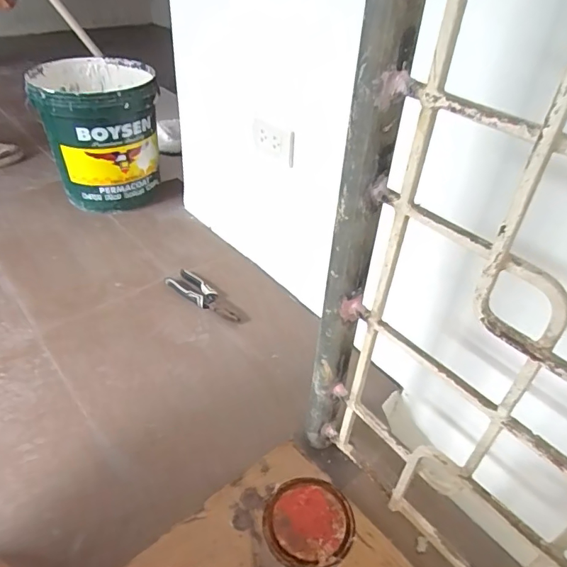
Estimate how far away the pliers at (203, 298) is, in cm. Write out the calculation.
Edges: (170, 277), (238, 322)
Real size parallel to the image plane ≈ 17.4 cm
Apparent size = √((238 - 170)² + (322 - 277)²) = 82 px
Focal length ≈ 460 px
Depth = focal length · real size / apparent size = 460 · 17.4 / 82 = 97.6 cm
